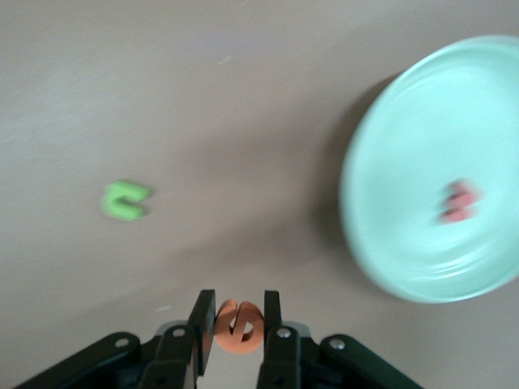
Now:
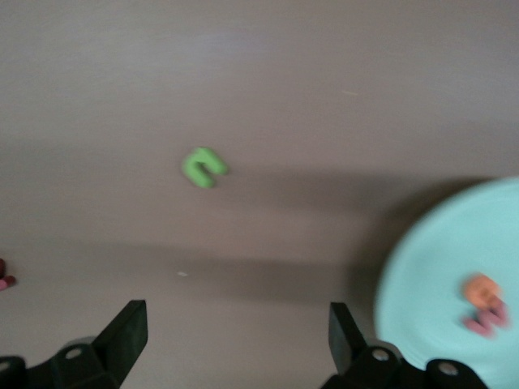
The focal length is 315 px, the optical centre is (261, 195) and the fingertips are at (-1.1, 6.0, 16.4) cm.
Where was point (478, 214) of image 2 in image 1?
[400, 115]
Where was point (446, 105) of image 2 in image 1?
[322, 27]
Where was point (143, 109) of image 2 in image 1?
[36, 175]
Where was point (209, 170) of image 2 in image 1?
[132, 201]
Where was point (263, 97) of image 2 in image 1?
[147, 105]
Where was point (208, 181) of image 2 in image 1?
[137, 211]
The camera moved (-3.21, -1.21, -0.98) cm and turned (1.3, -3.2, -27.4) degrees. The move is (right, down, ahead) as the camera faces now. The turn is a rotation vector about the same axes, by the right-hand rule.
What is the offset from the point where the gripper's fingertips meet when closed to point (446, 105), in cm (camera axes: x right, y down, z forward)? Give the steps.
Match in image 1: (322, 27)
Lens distortion: small
Without the rotation = (322, 27) rotated by (-1.3, 3.2, 27.4) degrees = (409, 84)
Parallax in x = 409 - 446 = -37 px
Pixels from centre = 409 - 261 = 148 px
Depth = (focal length * move right - pixels from centre * move ahead) / parallax = (315 * (-3.21) - 148 * (-0.98)) / (-37) = (-1011.15 - (-145.04)) / (-37) = -866.11 / (-37) = 23.4 cm
Right of the camera: about 13.9 cm
Down from the camera: about -6.8 cm
Offset = (right, down, depth) - fingertips = (13.9, -6.8, 23.4) - (-1.1, 6.0, 16.4) = (15.0, -12.8, 7.0) cm
If I closed now, would that point be between the fingertips? no
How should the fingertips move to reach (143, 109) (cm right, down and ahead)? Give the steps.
Match in image 1: (36, 175)
Lens distortion: small
Without the rotation = (36, 175) rotated by (-1.3, 3.2, 27.4) degrees = (93, 89)
Parallax in x = 93 - 143 = -50 px
Pixels from centre = 93 - 261 = -168 px
Depth = (focal length * move right - pixels from centre * move ahead) / parallax = (315 * (-3.21) - (-168) * (-0.98)) / (-50) = (-1011.15 - 164.64) / (-50) = -1175.79 / (-50) = 23.5 cm
Right of the camera = (x - centre x) * depth / focal length = (143 - 261) * 23.5 / 315 = -8.8 cm
Down from the camera = (y - centre y) * depth / focal length = (109 - 195) * 23.5 / 315 = -6.4 cm
Offset = (right, down, depth) - fingertips = (-8.8, -6.4, 23.5) - (-1.1, 6.0, 16.4) = (-7.7, -12.4, 7.1) cm
If I closed now, would that point be between the fingertips? no
